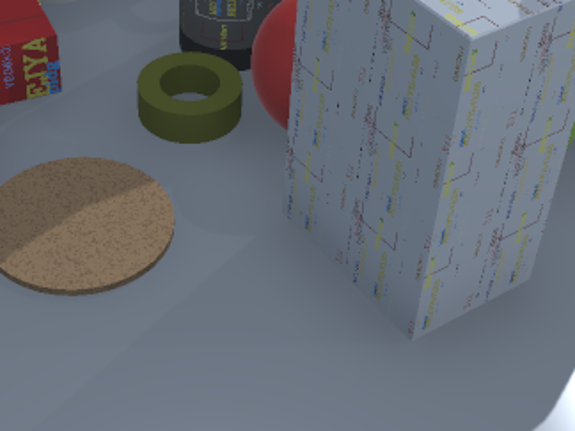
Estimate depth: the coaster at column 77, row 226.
55.0 cm
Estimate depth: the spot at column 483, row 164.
46.2 cm
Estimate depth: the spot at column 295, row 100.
52.1 cm
